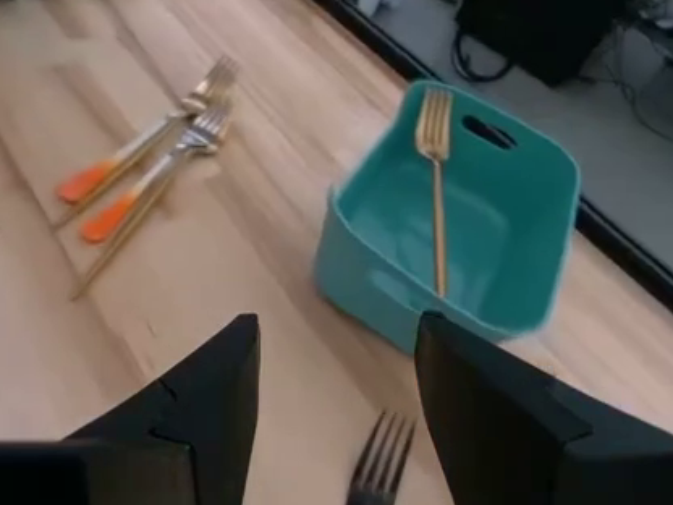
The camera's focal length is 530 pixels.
What's the depth of the spot at pixel (185, 287) in this frame? Write numbers in words. -> Three hundred thirty-nine millimetres
What's the depth of the spot at pixel (450, 110) in this frame? Write numbers in words. -> Four hundred thirty-three millimetres
What's the depth of the spot at pixel (16, 138) in this frame? Write numbers in words. -> Three hundred seventy-three millimetres
What's the depth of the spot at pixel (649, 138) in this frame? Write numbers in words. -> Two thousand four hundred forty-one millimetres
What's the depth of the spot at pixel (94, 309) in this frame? Write numbers in words. -> Three hundred eleven millimetres
What's the depth of the spot at pixel (86, 360) in this frame? Write numbers in words. -> Two hundred ninety-one millimetres
what depth is the spot at pixel (455, 224) at
Write numbers in words. -> Four hundred forty-eight millimetres
